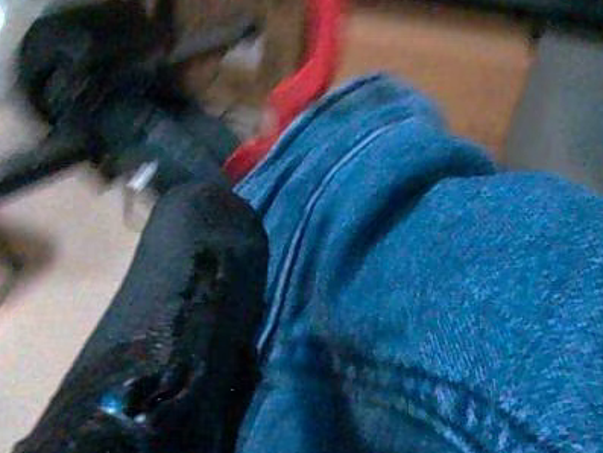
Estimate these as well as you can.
- Depth comparison between the spot at (202, 309) and the spot at (397, 90): which is farther?
- The spot at (397, 90)
- Does the gap between the lens and the spot at (331, 440) exceed 6 inches? (yes/no)
- No
- Say the depth of the spot at (284, 353). I need it in inches.
- 5.0 inches
- Tell me the distance between the camera and the spot at (403, 256). I need it in inches.
- 4.5 inches
- camera to the spot at (442, 123) distance pls
I need it in inches.
- 5.3 inches
- Guess how far the spot at (362, 215) is from the lens. I need it in inches.
- 4.7 inches
